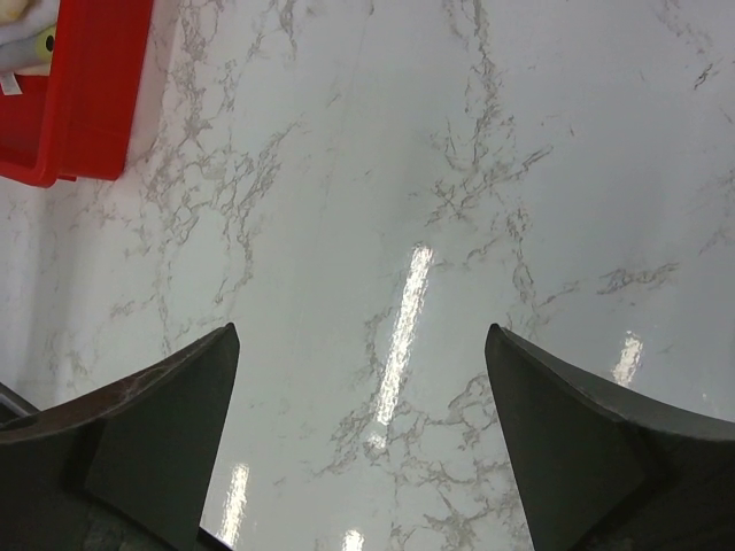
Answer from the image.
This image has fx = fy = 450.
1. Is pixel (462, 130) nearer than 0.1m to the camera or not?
No.
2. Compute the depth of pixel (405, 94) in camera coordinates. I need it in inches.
11.7in.
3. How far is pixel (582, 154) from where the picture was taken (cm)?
25.1cm.
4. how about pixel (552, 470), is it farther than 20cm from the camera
No.
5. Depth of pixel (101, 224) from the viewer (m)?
0.444m.
